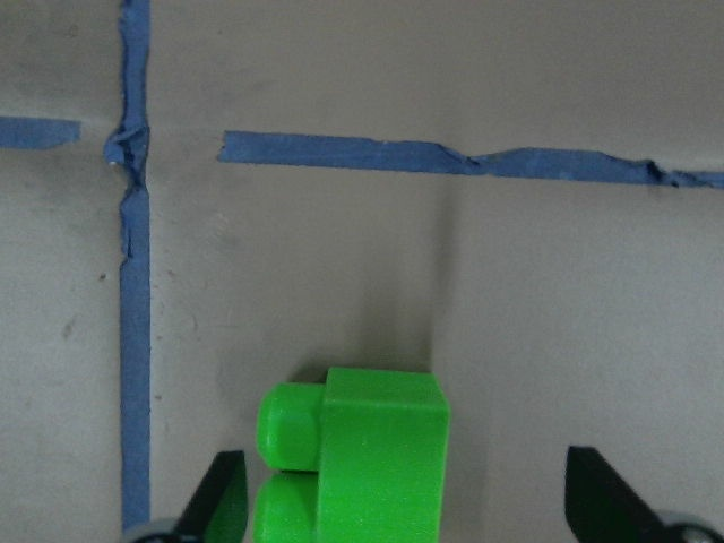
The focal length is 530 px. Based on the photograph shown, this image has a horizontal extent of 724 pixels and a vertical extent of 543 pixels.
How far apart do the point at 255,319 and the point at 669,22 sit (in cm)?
17.0

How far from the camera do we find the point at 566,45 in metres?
0.172

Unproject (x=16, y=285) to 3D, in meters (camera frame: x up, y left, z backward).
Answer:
(-0.005, 0.118, -0.178)

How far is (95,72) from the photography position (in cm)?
17.0

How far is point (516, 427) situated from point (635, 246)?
7.6cm

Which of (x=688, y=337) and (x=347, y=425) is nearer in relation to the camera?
(x=347, y=425)

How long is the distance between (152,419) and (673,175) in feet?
0.654

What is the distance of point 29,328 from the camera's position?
7.11 inches

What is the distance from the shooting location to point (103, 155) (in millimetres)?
173

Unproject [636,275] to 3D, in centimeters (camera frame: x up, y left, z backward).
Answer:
(-0.1, -9.4, -18.3)

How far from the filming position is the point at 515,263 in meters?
0.181

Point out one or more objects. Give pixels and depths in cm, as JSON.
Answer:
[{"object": "green block", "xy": [373, 453], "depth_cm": 15.5}]

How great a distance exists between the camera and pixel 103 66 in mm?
169

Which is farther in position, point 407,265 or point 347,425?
point 407,265

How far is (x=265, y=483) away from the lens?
0.172 meters

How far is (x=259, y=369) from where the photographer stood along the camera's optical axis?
18.5 cm

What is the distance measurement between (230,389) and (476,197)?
0.356 ft
